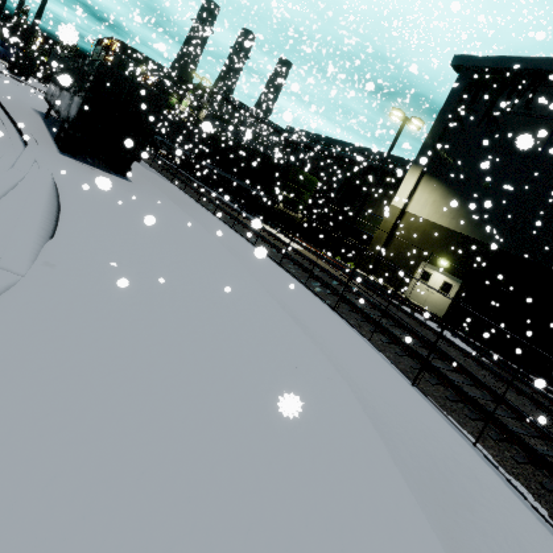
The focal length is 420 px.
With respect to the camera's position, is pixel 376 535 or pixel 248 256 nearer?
pixel 376 535

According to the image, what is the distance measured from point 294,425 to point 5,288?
3.67m

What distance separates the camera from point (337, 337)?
10361 mm

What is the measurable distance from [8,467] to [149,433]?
3.71ft

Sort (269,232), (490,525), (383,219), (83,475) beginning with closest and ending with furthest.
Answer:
(83,475), (490,525), (269,232), (383,219)

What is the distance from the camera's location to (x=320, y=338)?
963 cm

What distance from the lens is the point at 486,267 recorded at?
23.3 m

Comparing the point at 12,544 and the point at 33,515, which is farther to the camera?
the point at 33,515

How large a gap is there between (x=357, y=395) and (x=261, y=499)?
424cm

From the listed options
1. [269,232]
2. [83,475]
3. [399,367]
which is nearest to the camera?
[83,475]

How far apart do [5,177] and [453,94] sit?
2676 centimetres

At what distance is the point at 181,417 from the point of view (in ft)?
13.9

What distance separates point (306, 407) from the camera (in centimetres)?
570

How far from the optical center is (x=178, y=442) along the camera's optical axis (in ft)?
12.8

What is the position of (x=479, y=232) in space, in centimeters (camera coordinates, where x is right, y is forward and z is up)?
(1187, 2400, 259)

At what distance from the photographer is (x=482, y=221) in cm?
2403

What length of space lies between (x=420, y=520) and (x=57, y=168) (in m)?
13.0

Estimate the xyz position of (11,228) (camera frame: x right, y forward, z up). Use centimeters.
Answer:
(-412, 672, 77)

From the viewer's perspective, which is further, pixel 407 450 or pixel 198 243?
pixel 198 243

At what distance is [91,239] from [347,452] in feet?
19.3

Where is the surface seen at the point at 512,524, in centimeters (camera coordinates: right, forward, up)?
(316, 577, -328)

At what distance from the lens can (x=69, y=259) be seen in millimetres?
6649

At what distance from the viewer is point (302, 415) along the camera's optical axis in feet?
17.9
